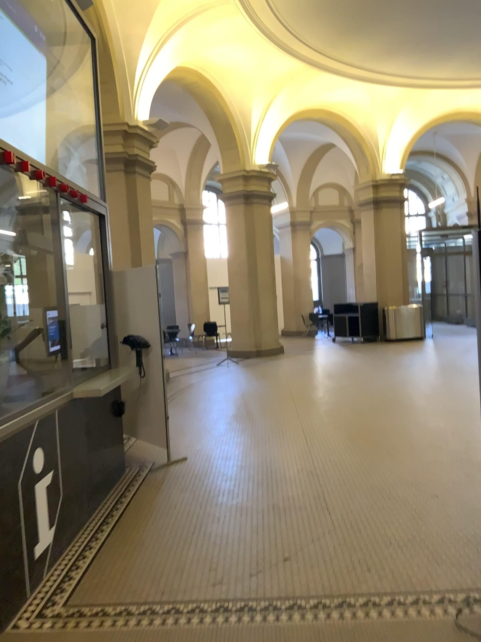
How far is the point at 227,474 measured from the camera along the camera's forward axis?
15.6ft

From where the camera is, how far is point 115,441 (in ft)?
15.6

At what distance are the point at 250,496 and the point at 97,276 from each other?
2373 mm

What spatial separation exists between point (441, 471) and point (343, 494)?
37.4 inches

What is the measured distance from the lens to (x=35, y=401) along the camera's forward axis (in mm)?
3129

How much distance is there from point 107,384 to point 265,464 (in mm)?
1694

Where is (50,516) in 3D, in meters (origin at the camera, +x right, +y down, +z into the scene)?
(-1.16, 1.24, 3.29)

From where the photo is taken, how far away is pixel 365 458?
4.91 m

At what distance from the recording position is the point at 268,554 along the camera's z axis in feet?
10.7

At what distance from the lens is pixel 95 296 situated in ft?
15.9

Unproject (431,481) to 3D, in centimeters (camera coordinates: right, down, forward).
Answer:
(153, 134, 428)

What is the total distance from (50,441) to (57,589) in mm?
819

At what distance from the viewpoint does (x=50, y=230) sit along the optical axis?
3691mm

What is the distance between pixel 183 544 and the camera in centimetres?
347

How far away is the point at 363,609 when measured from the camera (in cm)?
265

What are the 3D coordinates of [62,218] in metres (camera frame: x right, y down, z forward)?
(-1.24, -0.67, 3.76)

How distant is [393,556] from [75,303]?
9.29 ft

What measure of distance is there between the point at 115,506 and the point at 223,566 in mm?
1317
